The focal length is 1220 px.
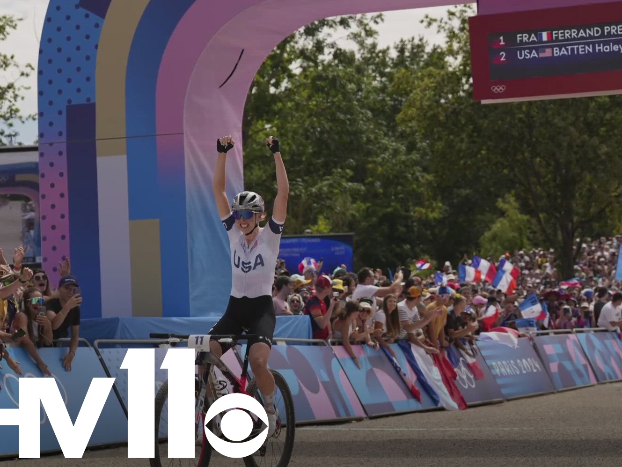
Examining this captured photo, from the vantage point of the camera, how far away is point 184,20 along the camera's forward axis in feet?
45.7

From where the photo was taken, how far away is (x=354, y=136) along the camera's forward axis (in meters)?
39.9

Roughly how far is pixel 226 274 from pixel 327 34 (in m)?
23.7

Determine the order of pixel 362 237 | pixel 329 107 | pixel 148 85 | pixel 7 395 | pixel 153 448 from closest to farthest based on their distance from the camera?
pixel 153 448
pixel 7 395
pixel 148 85
pixel 329 107
pixel 362 237

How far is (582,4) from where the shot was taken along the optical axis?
506 inches

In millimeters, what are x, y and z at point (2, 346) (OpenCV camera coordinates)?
(-2844, 1041, 11277)

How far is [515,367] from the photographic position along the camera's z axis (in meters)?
20.6

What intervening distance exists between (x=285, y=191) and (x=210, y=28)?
18.9ft

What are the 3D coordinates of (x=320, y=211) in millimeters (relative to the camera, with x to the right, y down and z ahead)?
(324, -709, 40004)

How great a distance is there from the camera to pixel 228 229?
8586 mm

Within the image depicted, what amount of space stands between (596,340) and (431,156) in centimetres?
1983

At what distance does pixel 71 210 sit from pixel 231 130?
6.95ft

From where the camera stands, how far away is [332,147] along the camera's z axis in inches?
1548

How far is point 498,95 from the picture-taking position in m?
13.2

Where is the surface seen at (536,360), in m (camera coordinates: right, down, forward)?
(4.03, 2.27, 21.68)

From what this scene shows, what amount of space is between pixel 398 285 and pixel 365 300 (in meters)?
0.62

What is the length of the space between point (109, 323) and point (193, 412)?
239 inches

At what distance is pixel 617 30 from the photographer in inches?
503

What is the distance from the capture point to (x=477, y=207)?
70115mm

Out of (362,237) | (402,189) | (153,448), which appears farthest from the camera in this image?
(362,237)

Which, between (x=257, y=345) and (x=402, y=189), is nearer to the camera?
(x=257, y=345)

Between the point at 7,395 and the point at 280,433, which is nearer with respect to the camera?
the point at 280,433

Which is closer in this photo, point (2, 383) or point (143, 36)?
point (2, 383)
